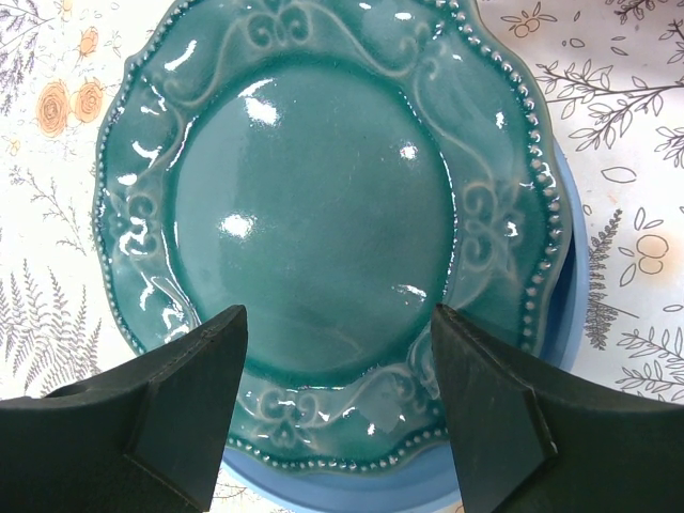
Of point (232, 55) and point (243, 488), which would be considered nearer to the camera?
point (232, 55)

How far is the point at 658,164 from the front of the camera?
140mm

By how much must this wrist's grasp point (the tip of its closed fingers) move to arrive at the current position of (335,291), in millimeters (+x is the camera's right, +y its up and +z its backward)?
(-2, 7, -24)

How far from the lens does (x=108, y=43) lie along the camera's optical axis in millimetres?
264

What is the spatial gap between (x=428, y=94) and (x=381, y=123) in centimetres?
2.1

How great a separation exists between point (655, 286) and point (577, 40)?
0.300ft

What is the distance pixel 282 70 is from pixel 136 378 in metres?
0.136

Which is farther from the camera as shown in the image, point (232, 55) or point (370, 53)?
point (232, 55)

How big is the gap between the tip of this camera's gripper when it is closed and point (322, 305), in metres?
0.028

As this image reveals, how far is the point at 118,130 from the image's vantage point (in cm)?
19.1

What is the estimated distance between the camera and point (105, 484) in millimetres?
65

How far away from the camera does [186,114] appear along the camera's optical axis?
18.8cm

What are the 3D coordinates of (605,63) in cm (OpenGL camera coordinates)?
(9.3, 7.0, -14.6)

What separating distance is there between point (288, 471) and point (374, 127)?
5.71 inches

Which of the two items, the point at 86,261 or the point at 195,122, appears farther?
the point at 86,261

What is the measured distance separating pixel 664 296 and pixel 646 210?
3.0cm

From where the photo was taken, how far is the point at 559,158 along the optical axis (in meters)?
0.138

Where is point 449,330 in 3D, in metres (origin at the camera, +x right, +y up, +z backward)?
(0.032, -0.021, -0.124)

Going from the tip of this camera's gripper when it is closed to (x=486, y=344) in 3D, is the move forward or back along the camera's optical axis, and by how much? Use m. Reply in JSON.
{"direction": "back", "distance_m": 0.046}

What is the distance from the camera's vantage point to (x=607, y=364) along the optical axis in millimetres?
147

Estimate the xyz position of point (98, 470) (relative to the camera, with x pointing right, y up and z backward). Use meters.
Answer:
(-0.036, -0.031, -0.061)

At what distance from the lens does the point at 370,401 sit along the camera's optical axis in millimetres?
166

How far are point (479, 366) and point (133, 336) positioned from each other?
0.551 feet

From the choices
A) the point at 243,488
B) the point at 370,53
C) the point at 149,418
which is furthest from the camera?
the point at 243,488

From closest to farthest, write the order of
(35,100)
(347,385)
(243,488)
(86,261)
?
(347,385) < (243,488) < (86,261) < (35,100)

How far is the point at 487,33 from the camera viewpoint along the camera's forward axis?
0.128m

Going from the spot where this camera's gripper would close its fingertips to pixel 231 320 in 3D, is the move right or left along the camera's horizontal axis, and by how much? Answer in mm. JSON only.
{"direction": "left", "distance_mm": 32}
